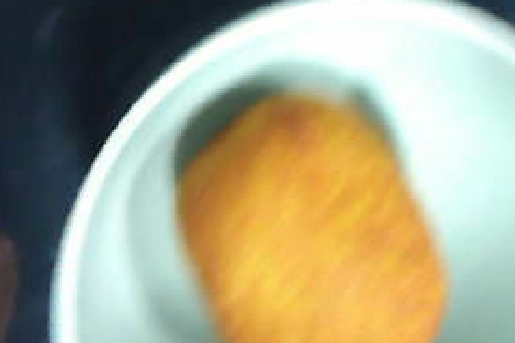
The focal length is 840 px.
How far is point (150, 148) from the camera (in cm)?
19.2
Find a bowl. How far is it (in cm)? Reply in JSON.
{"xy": [508, 151], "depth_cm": 19.9}
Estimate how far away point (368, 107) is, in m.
0.211
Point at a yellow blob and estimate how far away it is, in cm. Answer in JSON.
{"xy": [305, 232], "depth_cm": 18.3}
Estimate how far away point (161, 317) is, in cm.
21.4
